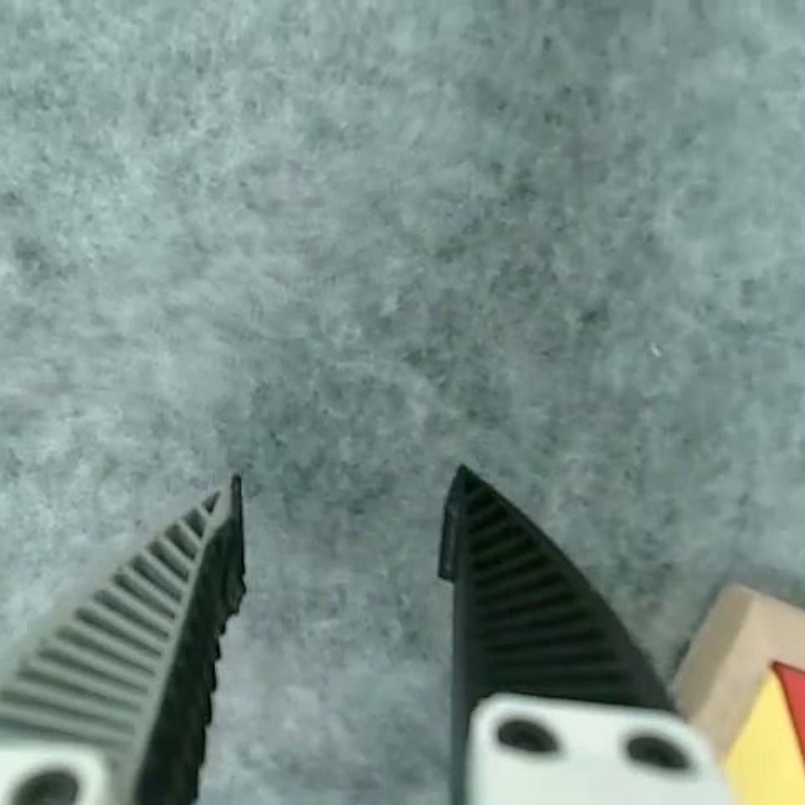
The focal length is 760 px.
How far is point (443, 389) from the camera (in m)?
0.134
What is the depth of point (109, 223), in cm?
12.3
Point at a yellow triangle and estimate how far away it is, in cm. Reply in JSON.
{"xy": [763, 767], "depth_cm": 14.2}
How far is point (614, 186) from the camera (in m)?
0.132
